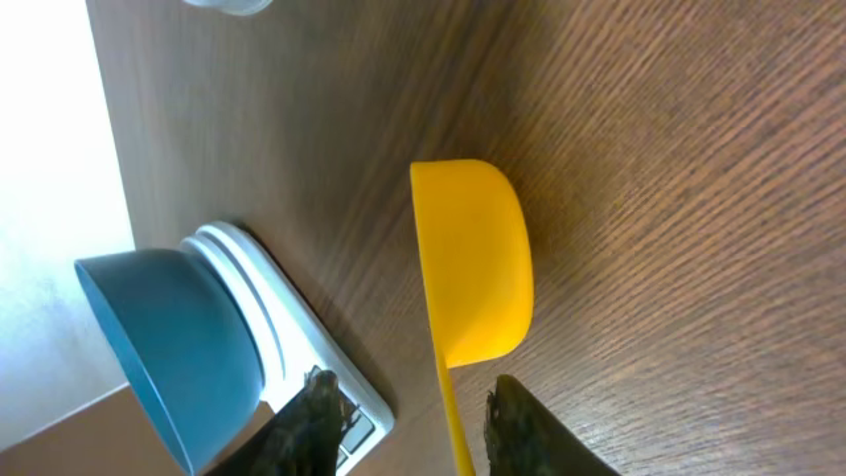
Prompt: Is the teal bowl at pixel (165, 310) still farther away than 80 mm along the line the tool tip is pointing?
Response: Yes

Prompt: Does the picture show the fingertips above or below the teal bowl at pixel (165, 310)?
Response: Below

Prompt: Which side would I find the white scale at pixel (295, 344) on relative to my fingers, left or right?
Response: Left

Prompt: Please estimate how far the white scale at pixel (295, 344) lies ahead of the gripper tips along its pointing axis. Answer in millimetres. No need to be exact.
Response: Approx. 157 mm

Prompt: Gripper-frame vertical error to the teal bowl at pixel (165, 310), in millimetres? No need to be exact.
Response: Down by 73 mm

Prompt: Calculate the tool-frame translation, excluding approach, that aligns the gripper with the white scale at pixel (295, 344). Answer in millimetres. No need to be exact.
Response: Left by 83 mm, down by 112 mm

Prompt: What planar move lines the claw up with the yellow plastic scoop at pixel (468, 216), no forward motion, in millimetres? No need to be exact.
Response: Right by 14 mm, up by 25 mm

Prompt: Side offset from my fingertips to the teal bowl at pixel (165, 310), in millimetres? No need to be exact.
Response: Left by 151 mm

